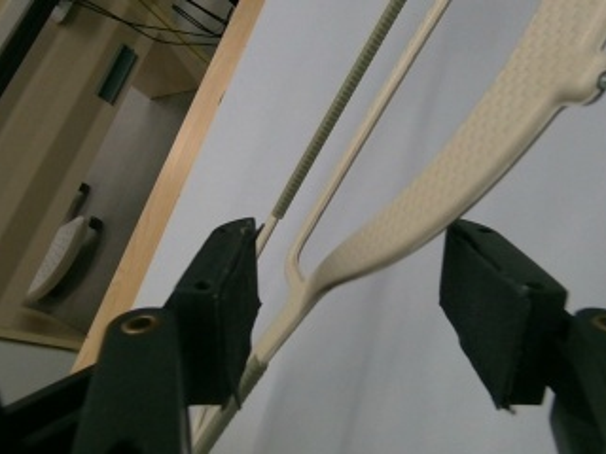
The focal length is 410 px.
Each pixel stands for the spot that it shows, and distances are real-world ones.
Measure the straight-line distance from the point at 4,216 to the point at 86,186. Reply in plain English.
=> Estimated: 889 mm.
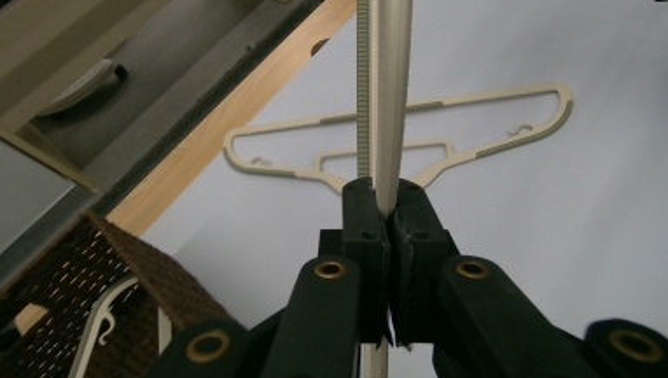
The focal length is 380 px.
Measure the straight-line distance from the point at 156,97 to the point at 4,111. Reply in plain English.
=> Estimated: 526 mm.
